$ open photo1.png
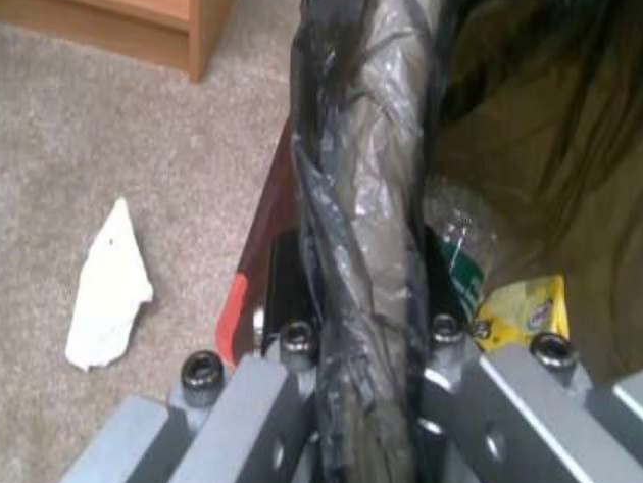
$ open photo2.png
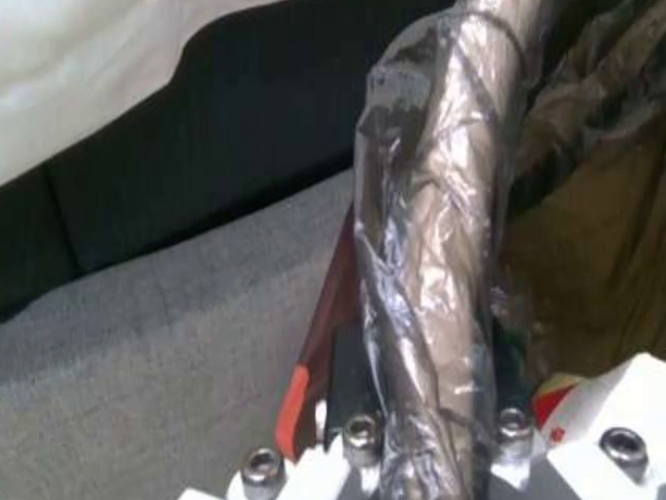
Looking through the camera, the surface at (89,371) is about 28.6 centimetres away.
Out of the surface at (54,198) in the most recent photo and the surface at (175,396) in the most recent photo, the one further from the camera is the surface at (175,396) in the most recent photo.
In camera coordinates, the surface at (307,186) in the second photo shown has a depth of 34.8 centimetres.
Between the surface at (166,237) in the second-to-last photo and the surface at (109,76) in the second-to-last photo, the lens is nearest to the surface at (166,237) in the second-to-last photo.
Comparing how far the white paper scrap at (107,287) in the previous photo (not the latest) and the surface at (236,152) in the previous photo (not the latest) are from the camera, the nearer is the white paper scrap at (107,287) in the previous photo (not the latest).
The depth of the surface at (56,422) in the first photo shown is 42.0 centimetres.
